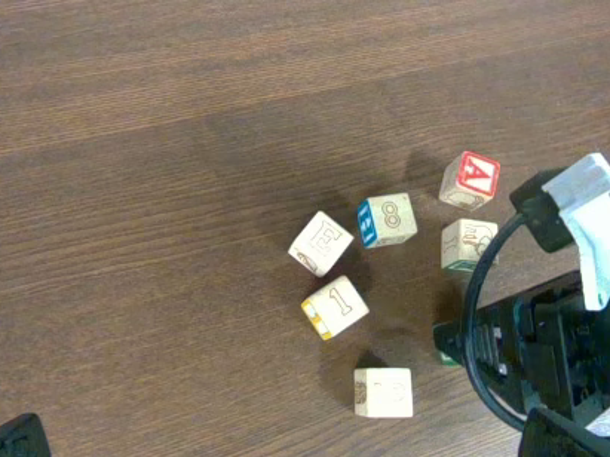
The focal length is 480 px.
Still short of the pale block at (318, 247) after the jaws advance 20 inches straight ahead?
Answer:
No.
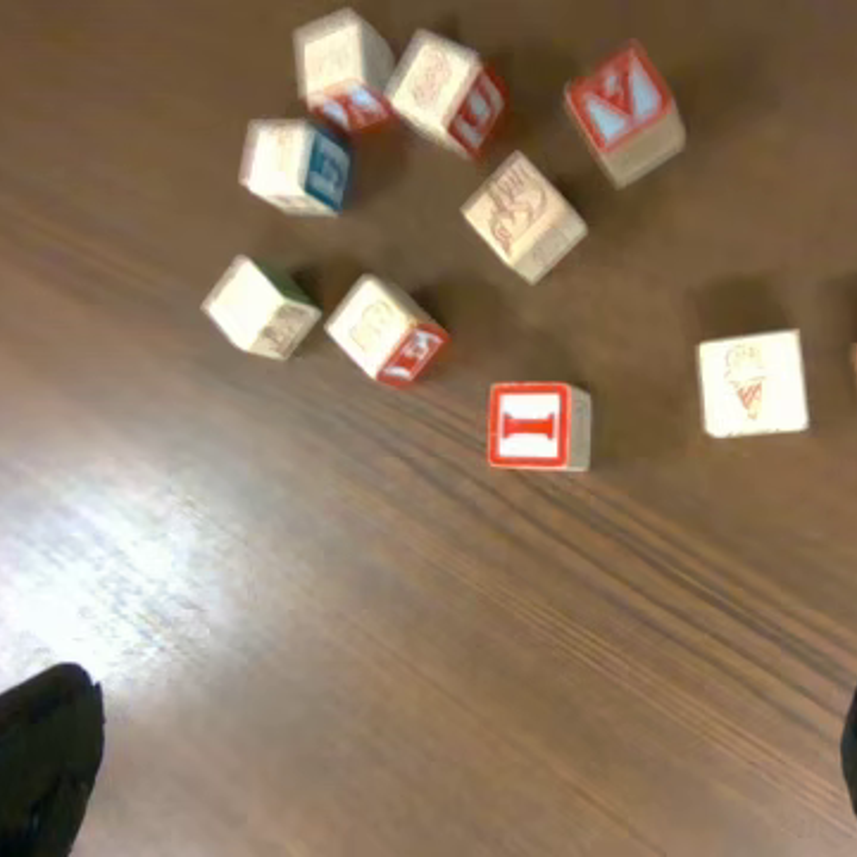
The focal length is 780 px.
Still short of the pale block at (520, 215) after the jaws advance 20 inches straight ahead?
Answer:
No.
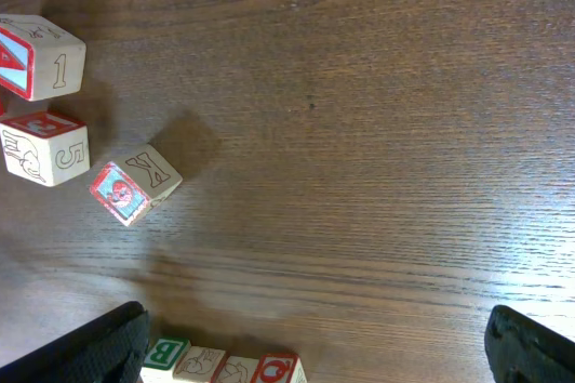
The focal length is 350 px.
Still short of the pale wooden block at (43, 136) after the jaws advance 10 inches straight ahead?
Answer:
No.
